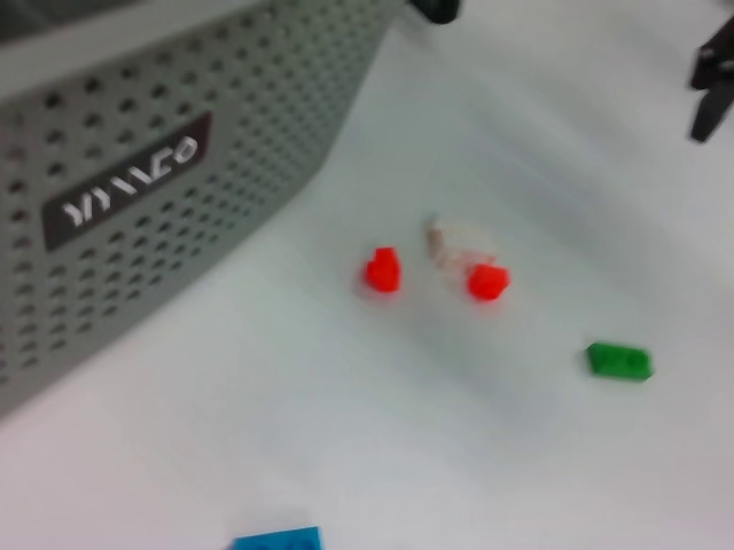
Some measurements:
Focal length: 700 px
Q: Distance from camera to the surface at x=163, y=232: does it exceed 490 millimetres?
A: No.
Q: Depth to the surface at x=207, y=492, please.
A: 253 millimetres.
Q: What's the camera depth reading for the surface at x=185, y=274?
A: 271 millimetres.
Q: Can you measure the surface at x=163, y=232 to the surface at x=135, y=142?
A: 54 millimetres.
